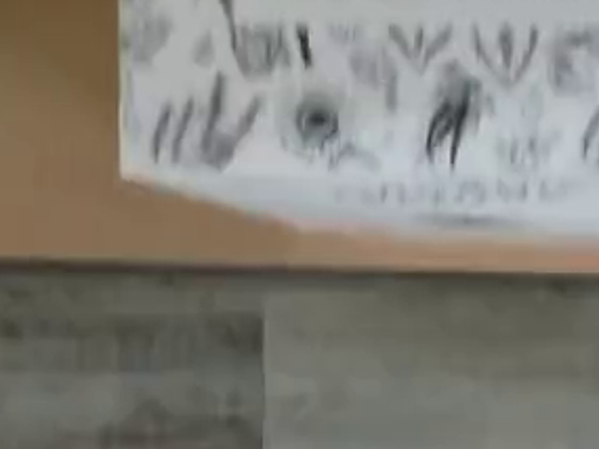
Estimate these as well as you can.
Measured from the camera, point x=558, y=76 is 21.0 cm away.
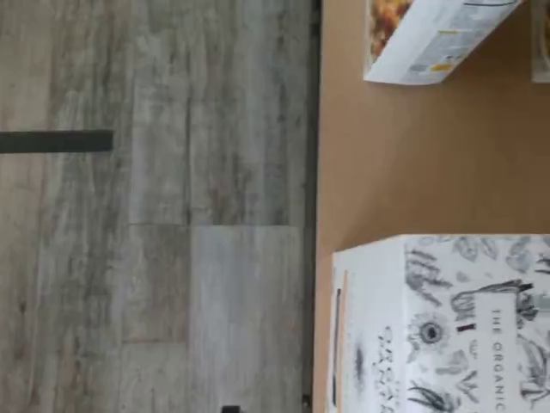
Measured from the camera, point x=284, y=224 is 44.7 cm away.
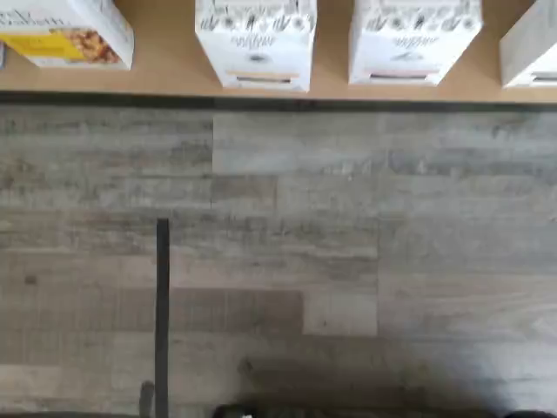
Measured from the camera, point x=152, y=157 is 79.5 cm away.
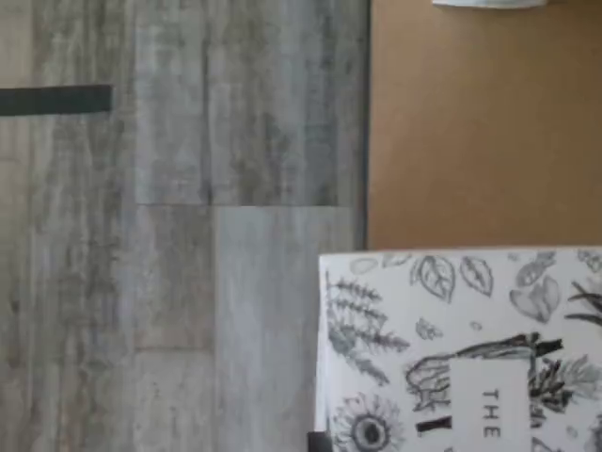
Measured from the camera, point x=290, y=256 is 37.8 cm away.
